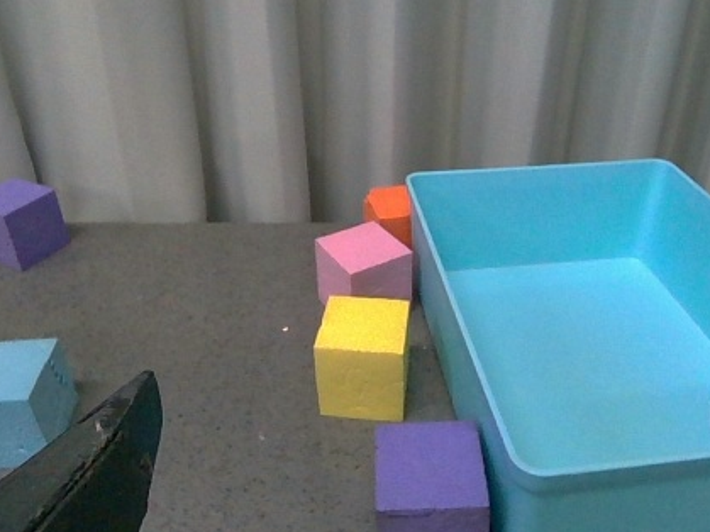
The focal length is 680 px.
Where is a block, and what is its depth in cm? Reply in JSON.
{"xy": [429, 466], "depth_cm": 36.1}
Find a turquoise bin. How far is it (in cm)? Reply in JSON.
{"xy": [595, 293], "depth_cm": 59.3}
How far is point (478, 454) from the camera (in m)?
0.366
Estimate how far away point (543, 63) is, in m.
0.633
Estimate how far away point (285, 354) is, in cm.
53.1
